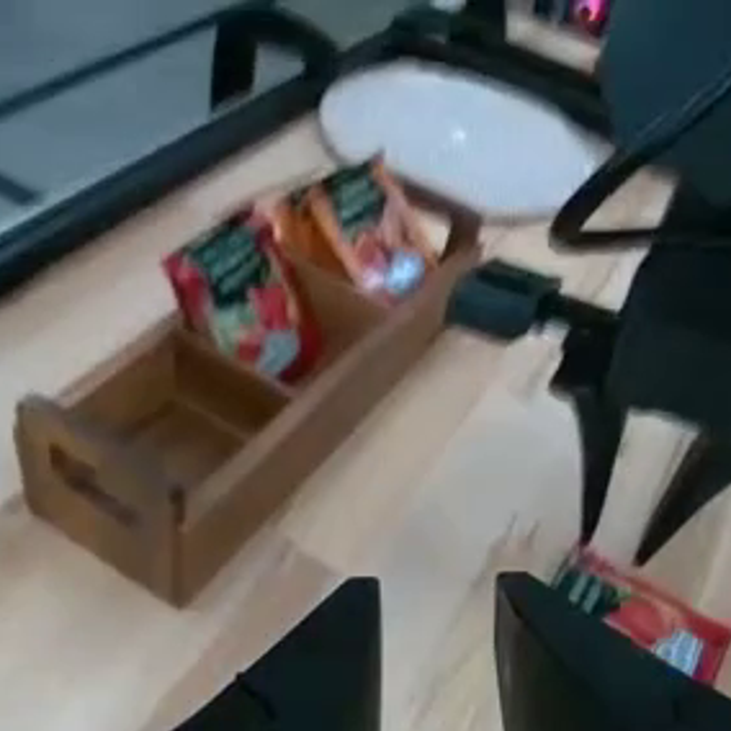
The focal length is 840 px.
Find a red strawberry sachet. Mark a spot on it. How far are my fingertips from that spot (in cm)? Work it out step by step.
Where the fingertips would meet: pixel (445, 617), depth: about 11.0 cm
Red strawberry sachet: pixel (616, 595), depth: about 35.2 cm
Forward = object depth - fingertip depth = 35.2 - 11.0 = 24.2 cm
Right of the fingertips: about 9.5 cm
Down from the fingertips: about 3.3 cm
Straight-line distance = sqrt(forward^2 + right^2 + down^2) = sqrt(24.2^2 + 9.5^2 + 3.3^2) = 26.2 cm
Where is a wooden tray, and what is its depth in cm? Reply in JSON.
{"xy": [184, 451], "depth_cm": 36.0}
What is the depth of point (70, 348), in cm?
39.9
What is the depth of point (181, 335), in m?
0.347
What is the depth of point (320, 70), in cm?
60.8
